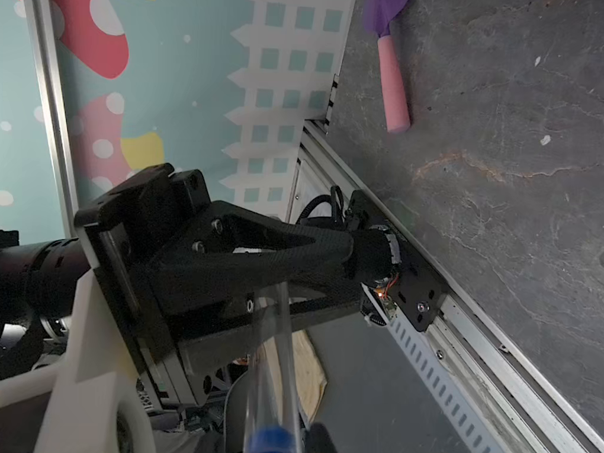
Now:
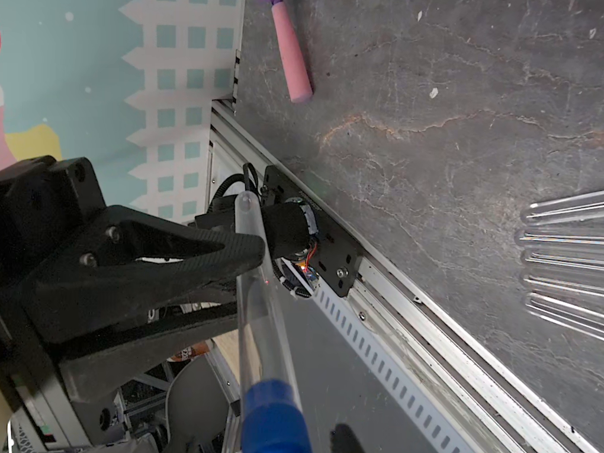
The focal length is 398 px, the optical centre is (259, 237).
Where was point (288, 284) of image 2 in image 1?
[364, 309]
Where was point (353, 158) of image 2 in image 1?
[447, 194]
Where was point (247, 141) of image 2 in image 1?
[336, 164]
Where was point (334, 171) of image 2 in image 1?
[425, 204]
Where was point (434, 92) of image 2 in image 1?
[546, 139]
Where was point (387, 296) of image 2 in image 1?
[470, 339]
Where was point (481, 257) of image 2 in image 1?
[583, 316]
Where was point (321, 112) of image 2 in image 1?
[418, 145]
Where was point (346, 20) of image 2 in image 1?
[454, 58]
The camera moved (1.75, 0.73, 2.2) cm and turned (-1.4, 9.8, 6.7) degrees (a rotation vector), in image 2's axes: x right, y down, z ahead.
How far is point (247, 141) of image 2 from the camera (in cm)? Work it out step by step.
In image 1: (336, 164)
Lens distortion: small, but non-square pixels can throw off triangulation
Estimated depth: about 61.0 cm
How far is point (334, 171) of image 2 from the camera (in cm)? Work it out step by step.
In image 1: (425, 204)
Lens distortion: small
With the camera's turn undone = (425, 204) rotated by (1.4, -9.8, -6.7) degrees = (345, 182)
Shift in x = 345 - 334 = 11 px
Pixels from centre = 345 - 259 = 86 px
Depth = (focal length * move right - pixels from centre * move ahead) / shift = (398 * 1.75 - 86 * 2.2) / 11 = (696.5 - 189.2) / 11 = 507.3 / 11 = 46.1 cm
